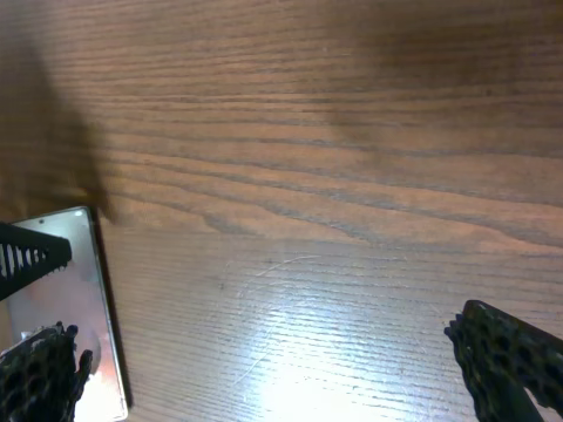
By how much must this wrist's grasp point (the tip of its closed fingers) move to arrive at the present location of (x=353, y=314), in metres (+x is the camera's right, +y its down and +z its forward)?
(0.051, 0.028, 0.140)

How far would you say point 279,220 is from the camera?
0.246 m

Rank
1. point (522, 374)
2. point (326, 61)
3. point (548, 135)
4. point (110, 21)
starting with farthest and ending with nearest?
point (110, 21) > point (326, 61) > point (548, 135) > point (522, 374)

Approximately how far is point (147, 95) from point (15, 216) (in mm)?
163

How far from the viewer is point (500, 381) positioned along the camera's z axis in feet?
0.237

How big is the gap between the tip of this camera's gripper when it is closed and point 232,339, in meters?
0.172

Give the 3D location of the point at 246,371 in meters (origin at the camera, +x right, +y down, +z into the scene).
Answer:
(-0.024, 0.107, 0.254)

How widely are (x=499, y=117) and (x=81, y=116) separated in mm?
286

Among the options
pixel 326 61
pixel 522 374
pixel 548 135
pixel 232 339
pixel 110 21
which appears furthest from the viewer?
pixel 110 21

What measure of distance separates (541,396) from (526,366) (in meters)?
0.010

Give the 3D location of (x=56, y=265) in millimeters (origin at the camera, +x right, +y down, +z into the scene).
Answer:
(-146, 35, 235)

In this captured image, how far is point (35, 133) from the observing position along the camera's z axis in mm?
302

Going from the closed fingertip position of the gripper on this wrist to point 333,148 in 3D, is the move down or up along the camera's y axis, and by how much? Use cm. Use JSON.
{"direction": "up", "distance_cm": 7.3}

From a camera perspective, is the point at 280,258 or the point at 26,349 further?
the point at 280,258

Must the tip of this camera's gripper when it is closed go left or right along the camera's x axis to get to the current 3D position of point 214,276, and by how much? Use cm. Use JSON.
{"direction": "left", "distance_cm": 3.9}

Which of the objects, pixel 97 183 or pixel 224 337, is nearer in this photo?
pixel 224 337

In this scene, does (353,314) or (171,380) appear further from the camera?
(171,380)

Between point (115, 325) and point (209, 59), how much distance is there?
0.687ft

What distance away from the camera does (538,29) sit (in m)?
0.207

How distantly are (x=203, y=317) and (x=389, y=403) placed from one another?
0.424 ft

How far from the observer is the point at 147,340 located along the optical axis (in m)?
0.276

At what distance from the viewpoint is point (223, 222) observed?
25.7 centimetres

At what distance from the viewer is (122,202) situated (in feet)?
0.916

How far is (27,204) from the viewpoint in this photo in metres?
0.306

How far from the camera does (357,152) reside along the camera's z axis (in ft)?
0.762

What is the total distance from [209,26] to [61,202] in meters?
0.180

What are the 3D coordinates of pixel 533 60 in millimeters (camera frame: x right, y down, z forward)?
(131, -79, 208)
